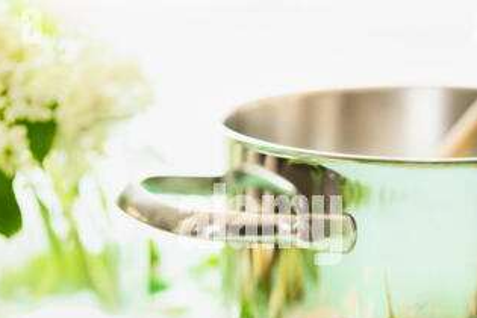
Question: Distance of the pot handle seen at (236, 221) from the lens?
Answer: Around 0.839m

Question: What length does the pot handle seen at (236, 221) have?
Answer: Around 0.130m

